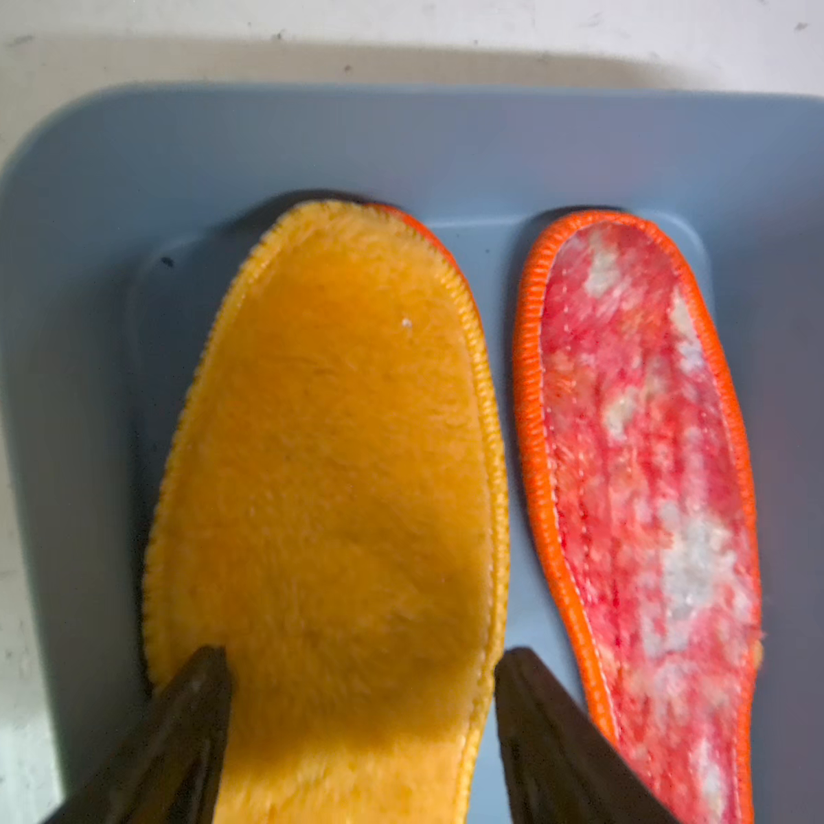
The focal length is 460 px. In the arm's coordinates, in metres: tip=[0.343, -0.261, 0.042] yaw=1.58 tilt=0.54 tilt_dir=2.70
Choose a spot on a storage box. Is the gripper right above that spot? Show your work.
Storage box: pixel (822, 356)
Going straight down, the gripper lands at: (359, 655)
Gap right in the image: about 0.117 m
Gap up in the image: about 0.063 m
Image right, in the arm's axes = (cos(yaw), sin(yaw)) = (cos(1.58), sin(1.58)) = (-0.009, 1.000)
Image up, in the arm's axes = (-sin(yaw), cos(yaw)) = (-1.000, -0.009)
Move = gap right * image right + gap up * image up = 0.117 * (-0.009, 1.000) + 0.063 * (-1.000, -0.009) = (-0.064, 0.116) m
Goal = tip + move = (0.343, -0.261) + (-0.064, 0.116) = (0.279, -0.145) m
Distance to move = sqrt((-0.064)^2 + 0.116^2) = 0.132 m
Lined up (within 0.02 m)? 0.132 >= 0.02, so no
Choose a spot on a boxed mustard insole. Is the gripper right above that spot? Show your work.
Boxed mustard insole: pixel (329, 463)
Going straight down, the gripper lands at: (359, 655)
Gap right in the image: about -0.006 m
Gap up in the image: about 0.039 m
Image right, in the arm's axes = (cos(yaw), sin(yaw)) = (cos(1.58), sin(1.58)) = (-0.009, 1.000)
Image up, in the arm's axes = (-sin(yaw), cos(yaw)) = (-1.000, -0.009)
Move = gap right * image right + gap up * image up = -0.006 * (-0.009, 1.000) + 0.039 * (-1.000, -0.009) = (-0.039, -0.006) m
Goal = tip + move = (0.343, -0.261) + (-0.039, -0.006) = (0.304, -0.267) m
Distance to move = sqrt((-0.039)^2 + (-0.006)^2) = 0.039 m
Lined up (within 0.02 m)? 0.039 >= 0.02, so no
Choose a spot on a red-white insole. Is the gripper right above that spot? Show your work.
Red-white insole: pixel (643, 463)
Going straight down, the gripper lands at: (359, 655)
Gap right in the image: about 0.079 m
Gap up in the image: about 0.037 m
Image right, in the arm's axes = (cos(yaw), sin(yaw)) = (cos(1.58), sin(1.58)) = (-0.009, 1.000)
Image up, in the arm's axes = (-sin(yaw), cos(yaw)) = (-1.000, -0.009)
Move = gap right * image right + gap up * image up = 0.079 * (-0.009, 1.000) + 0.037 * (-1.000, -0.009) = (-0.038, 0.079) m
Goal = tip + move = (0.343, -0.261) + (-0.038, 0.079) = (0.305, -0.182) m
Distance to move = sqrt((-0.038)^2 + 0.079^2) = 0.088 m
Lined up (within 0.02 m)? 0.088 >= 0.02, so no
